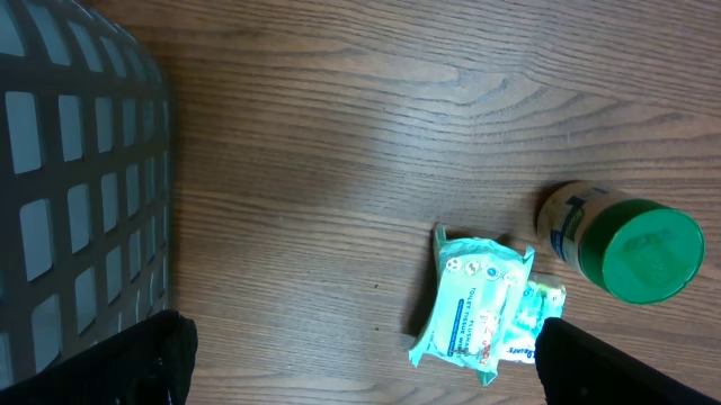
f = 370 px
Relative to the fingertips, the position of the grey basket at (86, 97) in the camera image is higher.
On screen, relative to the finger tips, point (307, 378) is lower.
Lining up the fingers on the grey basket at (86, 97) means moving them 10cm left and 5cm up.
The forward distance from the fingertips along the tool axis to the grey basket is 7cm.
